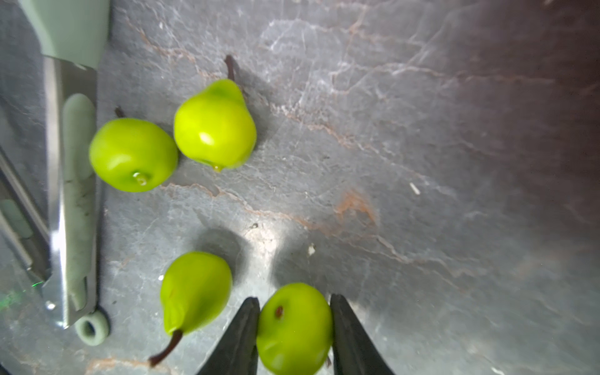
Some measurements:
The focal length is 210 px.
Which one is farther, camera-wise: point (101,203) or point (57,141)?
Answer: point (101,203)
Give me the range from the camera to point (408,97). In millimetres, please. Number only.
Answer: 84
What is the depth value of point (432,250), in millimetres? Number only.
Answer: 92
How far away does point (411,281) sit from the point where this was shot, in millimetres? Number only.
Answer: 96
Please report the distance between the lens and point (270,135). In millimetres, please. Number only.
Answer: 98
